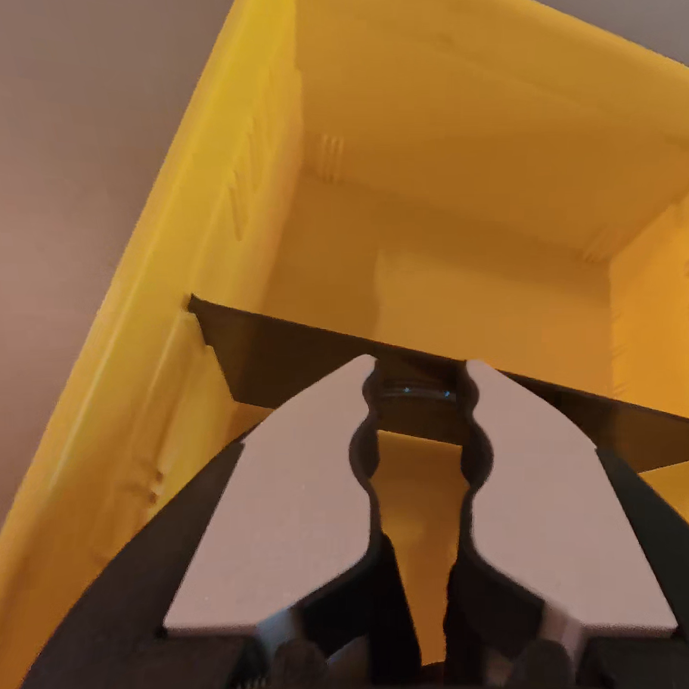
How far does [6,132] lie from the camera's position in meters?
0.256

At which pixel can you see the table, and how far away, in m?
(5, 133), 0.256 m

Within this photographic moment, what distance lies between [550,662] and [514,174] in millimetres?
239

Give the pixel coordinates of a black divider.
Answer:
(283,362)

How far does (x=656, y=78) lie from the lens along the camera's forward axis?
19.1 centimetres

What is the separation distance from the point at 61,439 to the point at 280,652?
0.208 feet

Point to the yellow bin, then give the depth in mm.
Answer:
[469,71], 212 mm

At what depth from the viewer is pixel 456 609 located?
175 millimetres

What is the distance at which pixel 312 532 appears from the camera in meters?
0.075

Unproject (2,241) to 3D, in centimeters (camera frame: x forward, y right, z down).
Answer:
(23.1, -13.5, -3.9)

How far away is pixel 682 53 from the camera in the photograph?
396 mm

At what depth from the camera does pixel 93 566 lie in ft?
0.362

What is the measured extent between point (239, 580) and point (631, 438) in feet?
0.498

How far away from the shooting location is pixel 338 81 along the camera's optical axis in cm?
22.9

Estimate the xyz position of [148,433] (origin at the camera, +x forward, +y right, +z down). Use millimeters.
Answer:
(128, -47, 24)

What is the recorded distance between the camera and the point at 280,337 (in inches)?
5.67
